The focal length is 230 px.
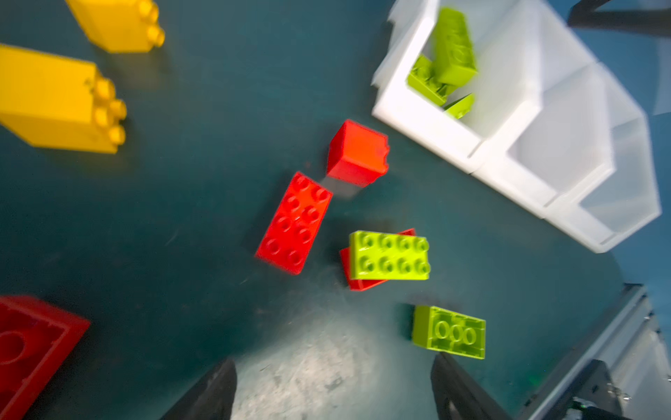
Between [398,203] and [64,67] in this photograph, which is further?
[398,203]

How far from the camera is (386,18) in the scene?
26.7cm

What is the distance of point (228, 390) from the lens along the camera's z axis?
0.278ft

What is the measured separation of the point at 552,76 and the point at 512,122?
0.173 meters

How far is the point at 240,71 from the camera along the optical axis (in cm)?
18.9

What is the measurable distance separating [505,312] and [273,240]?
0.267m

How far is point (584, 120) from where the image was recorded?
10.23 inches

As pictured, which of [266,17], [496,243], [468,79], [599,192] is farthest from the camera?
[599,192]

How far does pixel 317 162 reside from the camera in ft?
0.663

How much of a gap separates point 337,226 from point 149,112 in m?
0.153

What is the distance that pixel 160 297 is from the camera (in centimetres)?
14.5

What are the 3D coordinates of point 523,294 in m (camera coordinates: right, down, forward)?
(0.228, 0.073, 0.277)

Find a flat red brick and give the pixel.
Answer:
[345,267]

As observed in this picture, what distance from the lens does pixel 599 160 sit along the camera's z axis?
0.786ft

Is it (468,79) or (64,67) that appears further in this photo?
(468,79)

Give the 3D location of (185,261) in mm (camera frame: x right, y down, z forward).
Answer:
(-94, 20, 153)

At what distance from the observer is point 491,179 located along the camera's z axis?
23.5cm

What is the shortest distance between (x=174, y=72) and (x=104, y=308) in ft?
0.501
